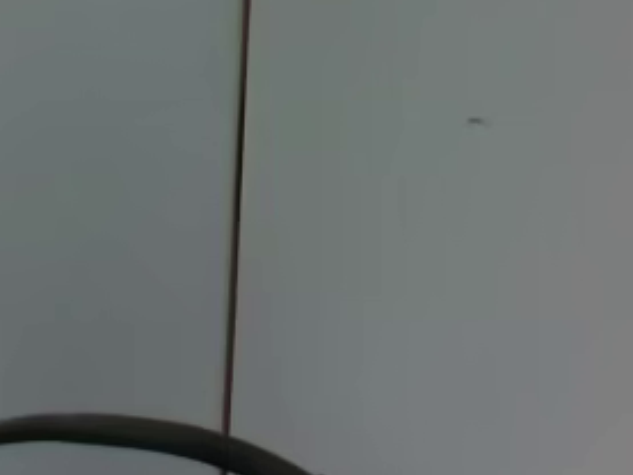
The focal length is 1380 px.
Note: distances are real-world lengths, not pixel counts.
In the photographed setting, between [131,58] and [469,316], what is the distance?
0.141 metres

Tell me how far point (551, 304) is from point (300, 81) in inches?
4.30

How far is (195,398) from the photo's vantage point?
1.527 ft

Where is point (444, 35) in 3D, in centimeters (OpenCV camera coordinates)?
(4.2, -6.6, 45.3)

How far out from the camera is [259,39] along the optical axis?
45.5 cm

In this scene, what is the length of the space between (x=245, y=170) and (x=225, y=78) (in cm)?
3.1

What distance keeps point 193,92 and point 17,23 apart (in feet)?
0.212

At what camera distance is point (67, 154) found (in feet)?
1.512

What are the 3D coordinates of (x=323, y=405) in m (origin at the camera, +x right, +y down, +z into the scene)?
(0.002, 0.055, 0.464)

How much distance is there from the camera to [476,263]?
458 millimetres

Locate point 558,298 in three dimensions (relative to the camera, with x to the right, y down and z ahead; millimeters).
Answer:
(78, 19, 458)

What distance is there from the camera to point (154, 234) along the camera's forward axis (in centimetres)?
46.2

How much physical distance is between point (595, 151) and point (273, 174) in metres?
0.104

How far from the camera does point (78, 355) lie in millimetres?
466

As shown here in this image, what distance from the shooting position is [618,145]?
45.4cm

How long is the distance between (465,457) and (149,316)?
4.45 inches

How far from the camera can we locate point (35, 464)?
1.540 feet

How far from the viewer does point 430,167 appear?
45.7 centimetres
